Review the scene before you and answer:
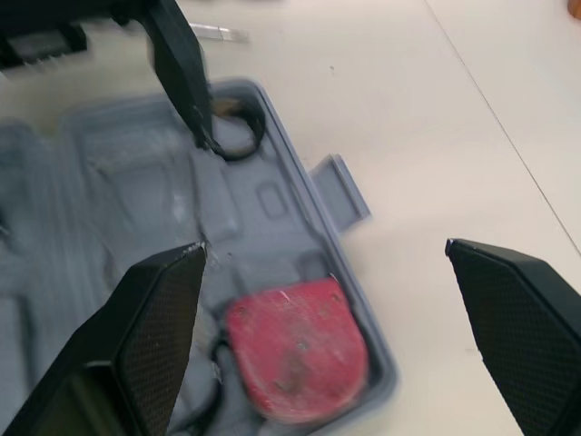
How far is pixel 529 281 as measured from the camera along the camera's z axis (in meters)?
0.067

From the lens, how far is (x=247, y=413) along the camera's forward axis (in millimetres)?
176

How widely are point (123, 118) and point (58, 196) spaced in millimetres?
63

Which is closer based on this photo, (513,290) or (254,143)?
(513,290)

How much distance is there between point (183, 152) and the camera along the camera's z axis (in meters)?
0.240

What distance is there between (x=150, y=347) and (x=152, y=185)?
0.588ft

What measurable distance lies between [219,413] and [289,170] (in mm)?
146

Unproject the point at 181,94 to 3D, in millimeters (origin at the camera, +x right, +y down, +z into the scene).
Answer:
(-50, -55, 160)

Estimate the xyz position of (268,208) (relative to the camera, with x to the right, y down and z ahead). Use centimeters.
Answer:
(-1.6, -0.6, 23.2)

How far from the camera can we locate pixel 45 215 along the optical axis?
0.666 ft

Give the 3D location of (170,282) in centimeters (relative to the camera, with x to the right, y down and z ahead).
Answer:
(-2.6, 1.4, 7.5)

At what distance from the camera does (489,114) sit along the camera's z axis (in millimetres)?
343

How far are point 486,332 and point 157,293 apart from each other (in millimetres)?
74

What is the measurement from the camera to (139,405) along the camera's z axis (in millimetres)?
60

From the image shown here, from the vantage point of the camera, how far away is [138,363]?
60 millimetres

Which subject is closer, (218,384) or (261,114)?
(218,384)

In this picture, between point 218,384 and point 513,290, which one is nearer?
point 513,290

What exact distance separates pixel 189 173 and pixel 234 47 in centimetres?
14.3

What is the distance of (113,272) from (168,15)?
0.442ft

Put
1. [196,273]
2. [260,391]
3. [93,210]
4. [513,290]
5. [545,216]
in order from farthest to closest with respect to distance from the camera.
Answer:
[545,216], [93,210], [260,391], [196,273], [513,290]

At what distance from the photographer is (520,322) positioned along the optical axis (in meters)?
0.069

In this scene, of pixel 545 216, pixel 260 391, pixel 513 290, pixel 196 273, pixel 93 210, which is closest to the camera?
pixel 513 290

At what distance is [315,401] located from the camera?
158 millimetres
